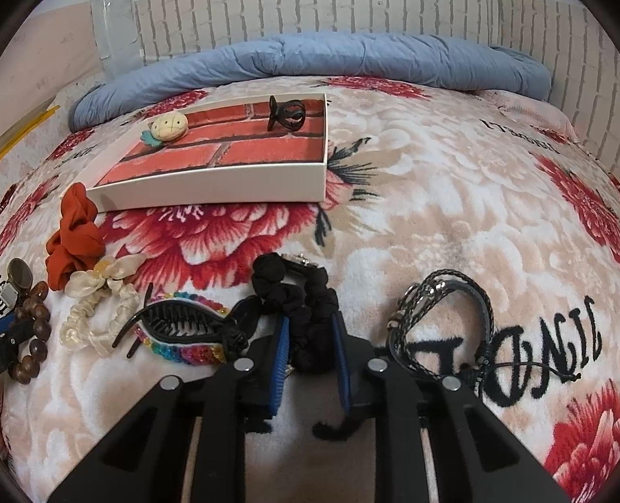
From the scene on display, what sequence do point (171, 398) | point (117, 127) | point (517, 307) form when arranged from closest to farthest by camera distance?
point (171, 398) < point (517, 307) < point (117, 127)

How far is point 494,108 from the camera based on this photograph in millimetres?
487

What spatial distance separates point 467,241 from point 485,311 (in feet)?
0.210

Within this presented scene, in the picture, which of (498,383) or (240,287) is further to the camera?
(240,287)

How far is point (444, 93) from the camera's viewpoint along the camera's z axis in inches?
20.48

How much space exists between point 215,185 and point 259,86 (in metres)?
0.499

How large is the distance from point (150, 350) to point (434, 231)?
0.205 meters

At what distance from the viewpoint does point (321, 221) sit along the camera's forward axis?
0.182 metres

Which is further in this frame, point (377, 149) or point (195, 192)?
point (377, 149)

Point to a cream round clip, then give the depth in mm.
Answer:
(171,126), 277 mm

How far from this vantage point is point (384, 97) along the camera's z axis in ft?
1.235

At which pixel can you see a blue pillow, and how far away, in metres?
(309, 60), 0.562 metres

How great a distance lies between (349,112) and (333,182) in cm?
20.3

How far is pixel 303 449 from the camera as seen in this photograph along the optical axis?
81 millimetres

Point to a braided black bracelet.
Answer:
[441,312]

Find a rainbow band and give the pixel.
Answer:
(181, 332)

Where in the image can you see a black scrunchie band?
(305,296)

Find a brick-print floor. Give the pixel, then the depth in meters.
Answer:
[218, 154], 0.253 meters

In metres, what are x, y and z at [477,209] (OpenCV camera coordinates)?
(0.146, -0.037, 0.177)

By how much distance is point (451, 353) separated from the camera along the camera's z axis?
0.352 ft

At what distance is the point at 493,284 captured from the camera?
0.128 metres

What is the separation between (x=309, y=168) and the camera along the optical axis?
164 millimetres

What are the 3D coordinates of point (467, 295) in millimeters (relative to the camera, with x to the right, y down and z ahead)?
(97, 26, 127)
